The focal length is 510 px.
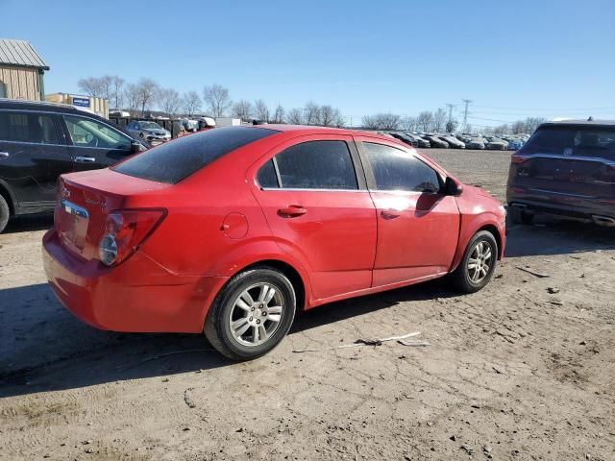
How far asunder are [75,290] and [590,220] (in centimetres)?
725

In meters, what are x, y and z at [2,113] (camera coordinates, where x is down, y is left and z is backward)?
(-1.54, 4.03, -6.69)

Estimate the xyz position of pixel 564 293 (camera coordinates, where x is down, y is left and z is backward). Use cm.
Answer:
(70, -285, -561)

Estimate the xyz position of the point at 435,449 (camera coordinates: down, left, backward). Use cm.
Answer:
(122, -71, -281)

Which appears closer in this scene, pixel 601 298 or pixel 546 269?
pixel 601 298

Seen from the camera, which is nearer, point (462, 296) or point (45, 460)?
point (45, 460)

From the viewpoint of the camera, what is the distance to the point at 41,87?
24.5m

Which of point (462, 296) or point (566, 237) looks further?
point (566, 237)

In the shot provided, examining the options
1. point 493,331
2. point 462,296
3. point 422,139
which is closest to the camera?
point 493,331

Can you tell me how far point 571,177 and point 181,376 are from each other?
22.1 feet

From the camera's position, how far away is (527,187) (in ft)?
27.1

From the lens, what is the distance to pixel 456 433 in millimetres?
2957

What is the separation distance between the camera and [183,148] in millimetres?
4039

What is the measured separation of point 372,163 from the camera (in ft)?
14.4

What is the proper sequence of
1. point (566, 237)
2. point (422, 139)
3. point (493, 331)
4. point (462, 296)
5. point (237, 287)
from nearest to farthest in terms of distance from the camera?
point (237, 287)
point (493, 331)
point (462, 296)
point (566, 237)
point (422, 139)

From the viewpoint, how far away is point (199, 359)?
3.71 meters

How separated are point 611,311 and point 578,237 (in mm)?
3702

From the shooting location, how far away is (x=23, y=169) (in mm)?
6785

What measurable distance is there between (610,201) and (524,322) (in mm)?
3743

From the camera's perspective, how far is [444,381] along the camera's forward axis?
11.6 ft

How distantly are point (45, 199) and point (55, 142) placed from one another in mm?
813

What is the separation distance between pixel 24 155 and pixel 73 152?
64 cm

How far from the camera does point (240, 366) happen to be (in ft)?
11.9
